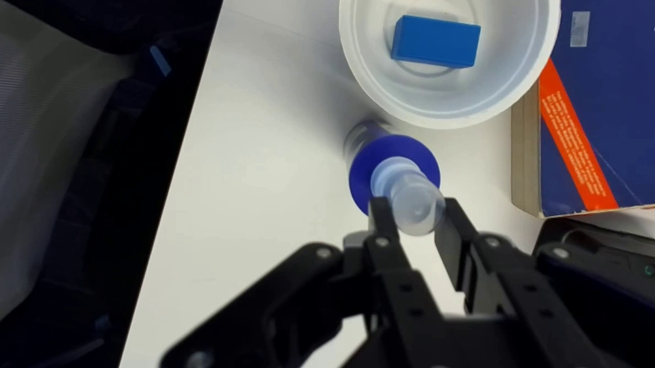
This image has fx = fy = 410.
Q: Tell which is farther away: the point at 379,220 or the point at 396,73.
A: The point at 396,73
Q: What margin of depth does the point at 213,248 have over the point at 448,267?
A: Approximately 229mm
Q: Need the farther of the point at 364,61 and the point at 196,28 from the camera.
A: The point at 196,28
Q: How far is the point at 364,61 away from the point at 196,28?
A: Approximately 857mm
